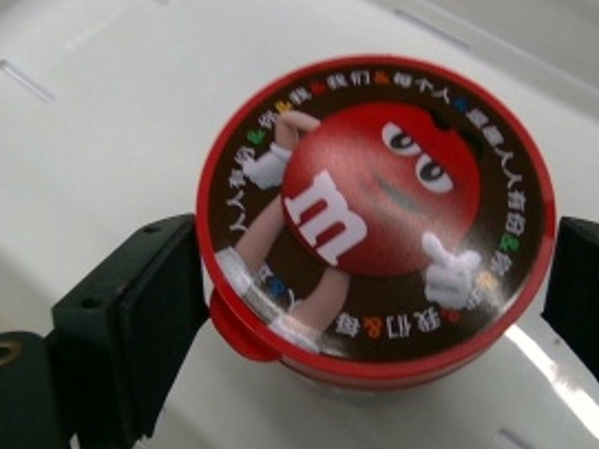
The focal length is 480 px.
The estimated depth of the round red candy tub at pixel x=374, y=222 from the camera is 8.1 centimeters.
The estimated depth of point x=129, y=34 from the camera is 20.6 centimeters.
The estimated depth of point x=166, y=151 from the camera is 18.1 centimeters.
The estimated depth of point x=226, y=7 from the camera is 20.8 centimeters.
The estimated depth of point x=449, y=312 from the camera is 7.5 centimeters.
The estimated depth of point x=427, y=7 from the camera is 19.7 centimeters.
